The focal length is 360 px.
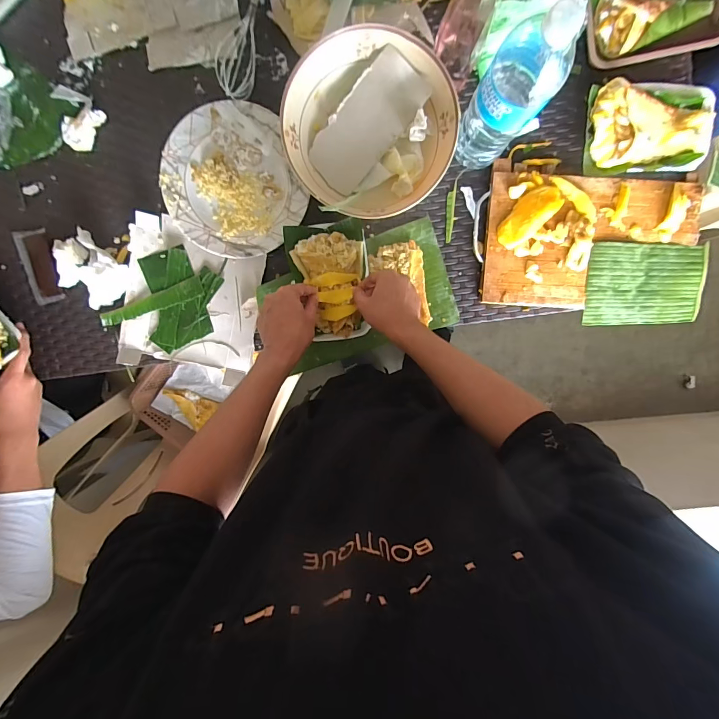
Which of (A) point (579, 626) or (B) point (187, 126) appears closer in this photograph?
(A) point (579, 626)

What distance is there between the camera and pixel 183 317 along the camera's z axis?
59.0 centimetres

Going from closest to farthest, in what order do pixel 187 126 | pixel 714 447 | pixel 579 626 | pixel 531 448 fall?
1. pixel 579 626
2. pixel 531 448
3. pixel 187 126
4. pixel 714 447

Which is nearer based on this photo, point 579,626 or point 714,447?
point 579,626

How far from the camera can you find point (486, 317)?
1.993ft

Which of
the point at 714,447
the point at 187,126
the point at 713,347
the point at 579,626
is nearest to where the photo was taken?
the point at 579,626

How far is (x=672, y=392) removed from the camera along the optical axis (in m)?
1.309

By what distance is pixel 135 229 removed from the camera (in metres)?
0.559

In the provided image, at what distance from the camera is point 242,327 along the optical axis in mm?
597

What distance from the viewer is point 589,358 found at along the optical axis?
1.336m

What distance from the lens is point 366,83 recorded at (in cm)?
51.3

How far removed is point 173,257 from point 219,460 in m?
0.360

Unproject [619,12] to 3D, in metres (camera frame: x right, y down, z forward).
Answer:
(0.365, -0.485, 0.508)

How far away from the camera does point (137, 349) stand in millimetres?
590

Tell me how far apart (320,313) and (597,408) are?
4.027ft

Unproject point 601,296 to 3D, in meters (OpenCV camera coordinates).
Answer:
(0.383, -0.100, 0.576)

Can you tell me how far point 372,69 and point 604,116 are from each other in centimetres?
33.7

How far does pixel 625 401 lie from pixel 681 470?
29.3cm

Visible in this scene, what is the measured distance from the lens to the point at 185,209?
0.557 m

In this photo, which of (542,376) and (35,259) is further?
(542,376)

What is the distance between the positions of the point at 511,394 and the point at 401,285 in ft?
0.668

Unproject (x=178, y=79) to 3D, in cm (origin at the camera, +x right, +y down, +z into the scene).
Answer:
(-26.8, -41.5, 53.8)

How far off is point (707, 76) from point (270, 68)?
69.6cm
